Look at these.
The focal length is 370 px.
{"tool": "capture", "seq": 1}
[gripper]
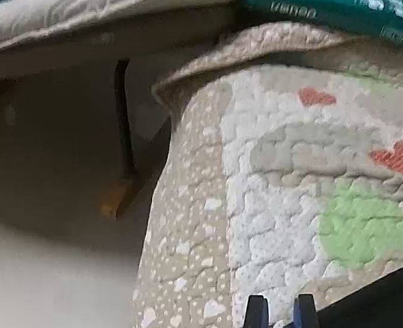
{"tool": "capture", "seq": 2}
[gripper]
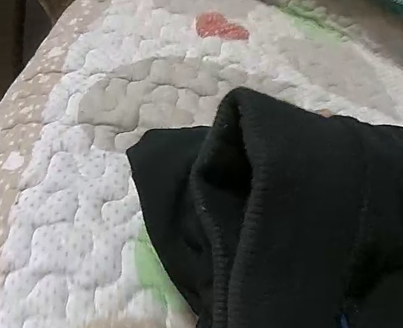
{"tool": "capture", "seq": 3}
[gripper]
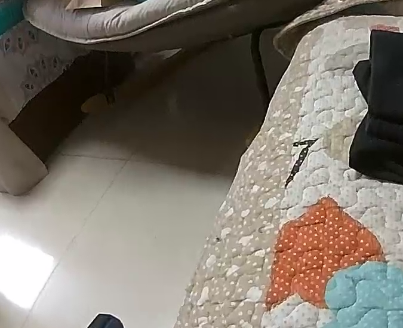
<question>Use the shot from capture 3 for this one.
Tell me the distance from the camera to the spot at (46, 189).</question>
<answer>Approx. 106.4 cm</answer>
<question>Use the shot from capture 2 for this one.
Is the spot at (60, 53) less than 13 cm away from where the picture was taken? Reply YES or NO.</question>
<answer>NO</answer>
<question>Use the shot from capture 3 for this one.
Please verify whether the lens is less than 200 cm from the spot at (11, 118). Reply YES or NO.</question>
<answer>YES</answer>
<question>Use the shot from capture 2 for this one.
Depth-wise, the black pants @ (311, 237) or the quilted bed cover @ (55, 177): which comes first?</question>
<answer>The black pants</answer>
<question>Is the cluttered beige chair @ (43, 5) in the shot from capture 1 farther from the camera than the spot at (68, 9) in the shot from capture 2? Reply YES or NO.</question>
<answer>YES</answer>
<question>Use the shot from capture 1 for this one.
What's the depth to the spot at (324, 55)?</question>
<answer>Approx. 47.9 cm</answer>
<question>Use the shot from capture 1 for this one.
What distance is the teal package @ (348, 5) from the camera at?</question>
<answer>Approx. 43.4 cm</answer>
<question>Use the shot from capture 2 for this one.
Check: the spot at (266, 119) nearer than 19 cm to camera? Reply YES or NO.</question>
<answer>YES</answer>
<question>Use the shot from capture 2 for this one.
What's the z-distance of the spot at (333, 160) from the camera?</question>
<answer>Approx. 8.8 cm</answer>
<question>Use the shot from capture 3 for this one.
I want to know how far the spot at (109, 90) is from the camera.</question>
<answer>Approx. 126.0 cm</answer>
